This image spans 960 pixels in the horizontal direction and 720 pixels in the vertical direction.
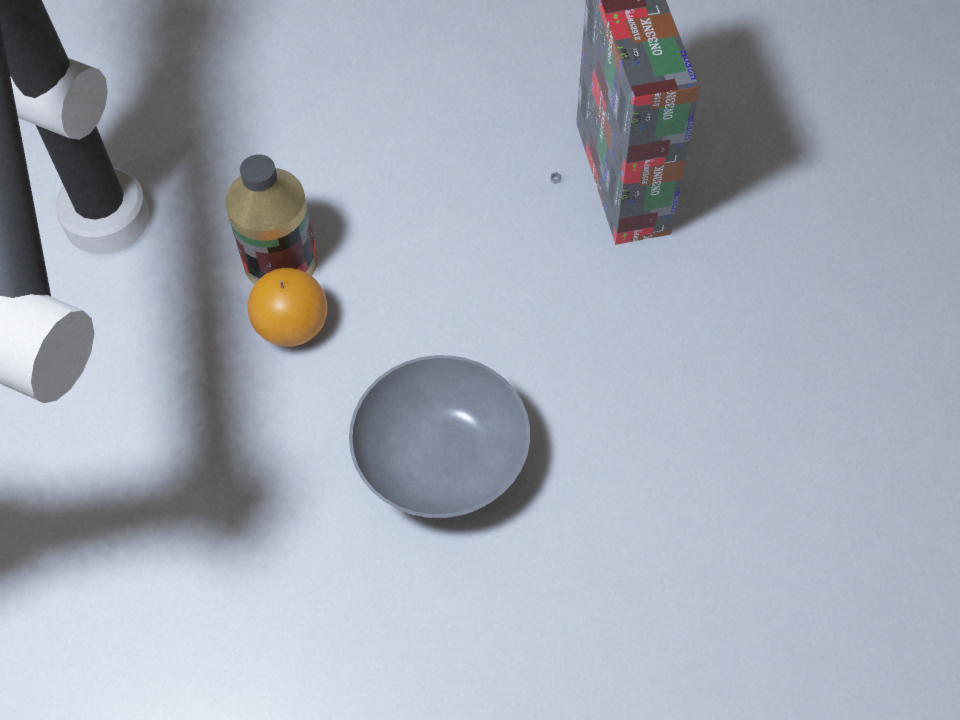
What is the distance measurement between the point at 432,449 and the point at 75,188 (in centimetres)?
40.0

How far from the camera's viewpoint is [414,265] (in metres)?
1.26

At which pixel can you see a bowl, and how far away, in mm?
[439,436], 1162 mm

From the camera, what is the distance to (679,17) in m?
1.41

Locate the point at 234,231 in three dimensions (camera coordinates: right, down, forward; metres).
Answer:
(-0.217, -0.114, 1.184)

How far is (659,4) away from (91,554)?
0.67 meters

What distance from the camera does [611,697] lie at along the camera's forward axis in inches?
41.40

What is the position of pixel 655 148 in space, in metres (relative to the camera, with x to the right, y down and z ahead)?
(0.150, -0.181, 1.147)

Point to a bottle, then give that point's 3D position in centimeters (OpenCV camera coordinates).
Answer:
[270,219], at (-18.1, -12.1, 115.5)

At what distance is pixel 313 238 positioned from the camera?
1.23 metres

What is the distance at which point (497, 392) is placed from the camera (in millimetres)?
1152

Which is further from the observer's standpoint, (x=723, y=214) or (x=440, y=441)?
(x=723, y=214)

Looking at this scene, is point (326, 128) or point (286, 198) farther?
point (326, 128)

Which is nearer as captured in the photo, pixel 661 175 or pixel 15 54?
pixel 15 54

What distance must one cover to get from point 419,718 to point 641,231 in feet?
1.62

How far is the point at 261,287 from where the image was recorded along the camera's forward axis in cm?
117.4

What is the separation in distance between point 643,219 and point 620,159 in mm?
82

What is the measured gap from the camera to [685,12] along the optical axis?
1411 mm

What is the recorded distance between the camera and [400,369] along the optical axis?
3.779ft
